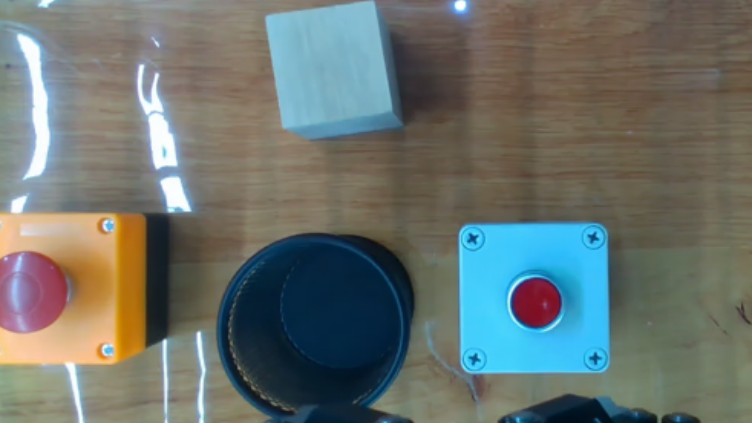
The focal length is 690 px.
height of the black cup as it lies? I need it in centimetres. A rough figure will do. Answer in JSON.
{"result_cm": 10}
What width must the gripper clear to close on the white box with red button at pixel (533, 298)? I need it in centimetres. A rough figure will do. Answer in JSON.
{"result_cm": 7}
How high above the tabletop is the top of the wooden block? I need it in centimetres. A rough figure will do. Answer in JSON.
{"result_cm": 6}
